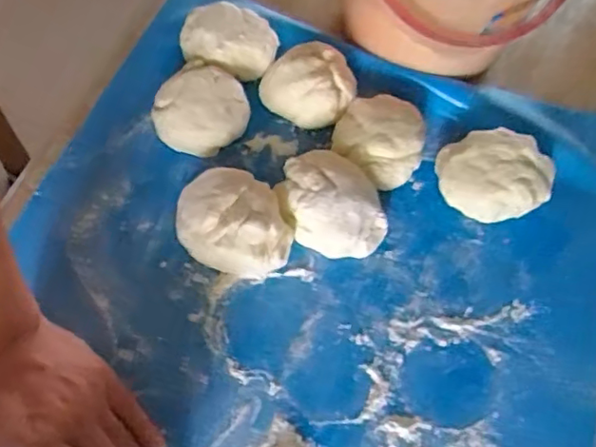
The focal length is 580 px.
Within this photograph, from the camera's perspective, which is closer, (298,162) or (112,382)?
(112,382)

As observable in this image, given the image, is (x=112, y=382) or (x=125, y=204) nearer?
(x=112, y=382)

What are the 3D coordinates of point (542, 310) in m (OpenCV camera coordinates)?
(0.196, 0.070, 0.499)

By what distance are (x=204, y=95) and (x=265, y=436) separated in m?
0.285

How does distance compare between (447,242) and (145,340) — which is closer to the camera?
(145,340)

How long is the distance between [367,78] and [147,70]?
0.216 meters

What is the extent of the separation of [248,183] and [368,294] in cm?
13.6

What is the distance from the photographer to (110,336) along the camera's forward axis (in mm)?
457

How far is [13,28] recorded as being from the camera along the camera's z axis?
168.5 centimetres

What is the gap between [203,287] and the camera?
1.591 feet

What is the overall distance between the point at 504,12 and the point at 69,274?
423mm

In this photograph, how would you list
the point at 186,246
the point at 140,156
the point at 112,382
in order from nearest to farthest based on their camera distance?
the point at 112,382 < the point at 186,246 < the point at 140,156

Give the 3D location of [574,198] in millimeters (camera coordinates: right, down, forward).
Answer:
(243, -24, 543)

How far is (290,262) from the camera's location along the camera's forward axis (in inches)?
19.55

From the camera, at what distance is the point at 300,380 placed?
18.10 inches

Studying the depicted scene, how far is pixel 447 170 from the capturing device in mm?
524

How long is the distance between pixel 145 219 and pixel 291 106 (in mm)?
169

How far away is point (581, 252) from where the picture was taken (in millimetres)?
519

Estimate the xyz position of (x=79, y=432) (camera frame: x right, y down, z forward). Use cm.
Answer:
(-15.4, 14.6, 39.7)

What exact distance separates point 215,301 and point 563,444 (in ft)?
0.914

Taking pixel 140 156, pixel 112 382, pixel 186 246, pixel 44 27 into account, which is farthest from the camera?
pixel 44 27

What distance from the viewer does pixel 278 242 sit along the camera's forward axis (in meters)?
0.470

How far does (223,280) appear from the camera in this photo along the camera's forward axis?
1.604ft
